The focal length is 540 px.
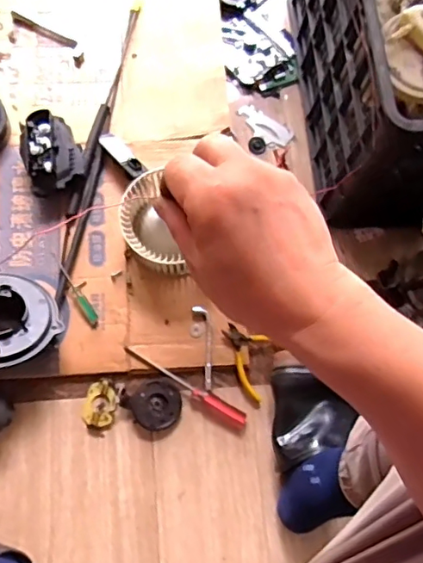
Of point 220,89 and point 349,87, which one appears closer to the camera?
point 349,87

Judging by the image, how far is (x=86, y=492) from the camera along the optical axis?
717mm

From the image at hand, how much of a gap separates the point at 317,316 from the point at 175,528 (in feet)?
1.813

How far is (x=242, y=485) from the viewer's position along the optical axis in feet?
2.442

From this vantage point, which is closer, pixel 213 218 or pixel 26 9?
pixel 213 218

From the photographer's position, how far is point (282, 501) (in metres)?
0.716

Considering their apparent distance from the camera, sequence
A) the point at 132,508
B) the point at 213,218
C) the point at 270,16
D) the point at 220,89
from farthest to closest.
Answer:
the point at 270,16, the point at 220,89, the point at 132,508, the point at 213,218

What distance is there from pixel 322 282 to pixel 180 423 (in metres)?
0.527

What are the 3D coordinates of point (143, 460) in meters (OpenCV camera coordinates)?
(-0.095, 0.250, 0.739)

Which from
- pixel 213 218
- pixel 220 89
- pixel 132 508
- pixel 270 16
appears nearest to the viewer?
pixel 213 218

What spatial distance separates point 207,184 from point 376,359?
0.123 metres

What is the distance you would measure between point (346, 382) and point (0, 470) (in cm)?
59.9

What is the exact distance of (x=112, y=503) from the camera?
0.719 meters

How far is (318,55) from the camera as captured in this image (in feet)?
2.835

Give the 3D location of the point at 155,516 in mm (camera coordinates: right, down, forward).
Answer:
(-76, 321, 720)

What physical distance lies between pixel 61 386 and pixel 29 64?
542 millimetres

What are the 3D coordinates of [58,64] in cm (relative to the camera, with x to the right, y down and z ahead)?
(-25.8, -36.3, 91.9)

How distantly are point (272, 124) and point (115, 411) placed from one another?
0.539 m

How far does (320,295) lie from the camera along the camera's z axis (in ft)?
0.915

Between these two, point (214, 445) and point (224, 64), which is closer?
point (214, 445)

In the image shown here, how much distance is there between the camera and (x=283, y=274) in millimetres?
274

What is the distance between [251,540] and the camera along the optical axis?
72.0 centimetres

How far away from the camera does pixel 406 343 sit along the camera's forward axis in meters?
0.276
